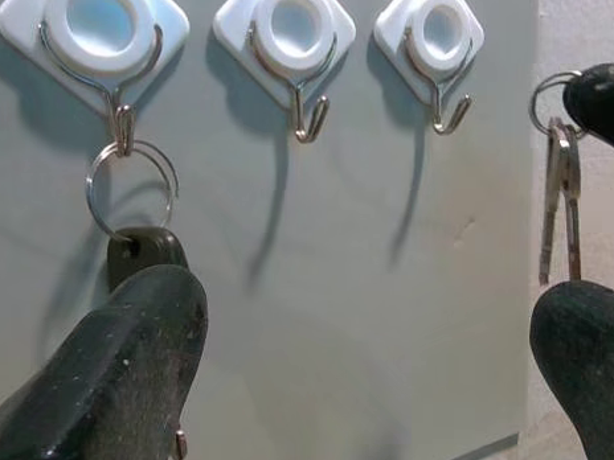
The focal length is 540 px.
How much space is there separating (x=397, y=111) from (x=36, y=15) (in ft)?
0.415

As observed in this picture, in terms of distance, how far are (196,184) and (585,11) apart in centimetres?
20.9

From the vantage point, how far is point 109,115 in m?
0.168

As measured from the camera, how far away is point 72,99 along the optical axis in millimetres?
163

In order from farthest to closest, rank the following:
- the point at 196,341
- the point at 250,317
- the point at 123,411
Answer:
the point at 250,317 → the point at 196,341 → the point at 123,411

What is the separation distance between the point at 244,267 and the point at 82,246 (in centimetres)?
5.4

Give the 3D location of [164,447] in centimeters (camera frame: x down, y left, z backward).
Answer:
(3.3, 2.1, -8.1)

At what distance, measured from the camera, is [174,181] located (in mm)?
180

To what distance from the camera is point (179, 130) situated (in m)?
0.178

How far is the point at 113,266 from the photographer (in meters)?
0.171

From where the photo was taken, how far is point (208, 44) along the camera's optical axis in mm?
178

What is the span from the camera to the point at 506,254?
251 millimetres

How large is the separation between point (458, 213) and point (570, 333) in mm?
152

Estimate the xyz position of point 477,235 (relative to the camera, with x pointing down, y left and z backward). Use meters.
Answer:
(0.003, -0.078, -0.241)

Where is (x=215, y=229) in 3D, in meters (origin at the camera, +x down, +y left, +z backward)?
(0.000, 0.031, -0.189)

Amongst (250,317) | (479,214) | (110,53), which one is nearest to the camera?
(110,53)

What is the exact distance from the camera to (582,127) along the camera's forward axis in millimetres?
165

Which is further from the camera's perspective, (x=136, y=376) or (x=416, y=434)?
(x=416, y=434)

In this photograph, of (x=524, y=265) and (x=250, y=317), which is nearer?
(x=250, y=317)

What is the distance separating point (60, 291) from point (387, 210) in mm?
123

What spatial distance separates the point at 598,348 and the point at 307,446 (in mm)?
164

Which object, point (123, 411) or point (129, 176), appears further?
point (129, 176)

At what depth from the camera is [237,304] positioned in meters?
0.196
